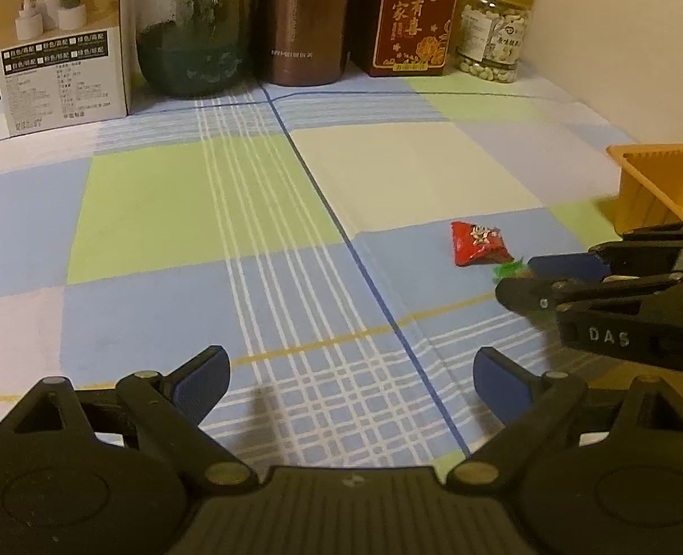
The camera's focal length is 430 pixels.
direct distance pixel [343, 152]–pixel [202, 327] (centimeters):
20
lens-to-pixel [52, 239] distance (centimeters):
23
pixel [202, 327] distance from viewpoint (centimeters):
21
camera range to pixel [172, 461] (centimeters):
7
deeper object, pixel [330, 217] vs pixel [602, 285]:
pixel [330, 217]
pixel [343, 152] depth (from camera) (centimeters):
34
Distance (pixel [330, 217], pixel [602, 285]) (centimeters):
18
